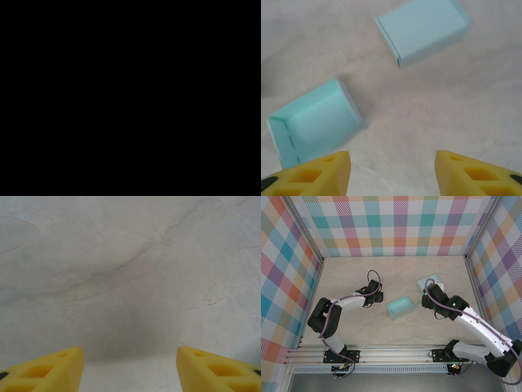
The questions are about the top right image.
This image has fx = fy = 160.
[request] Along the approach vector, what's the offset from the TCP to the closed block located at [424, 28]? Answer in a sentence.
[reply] Ignoring sideways offset, the closed block located at [424, 28] is ahead of the fingertips along the tool axis by 25.8 centimeters.
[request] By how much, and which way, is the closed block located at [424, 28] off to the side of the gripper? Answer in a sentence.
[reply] For the fingers to line up with the closed block located at [424, 28], the hand should shift 6.2 centimeters to the right.
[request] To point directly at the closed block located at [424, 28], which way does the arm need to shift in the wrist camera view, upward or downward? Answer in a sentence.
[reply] In the wrist camera frame, the gripper points at the closed block located at [424, 28] by going up.
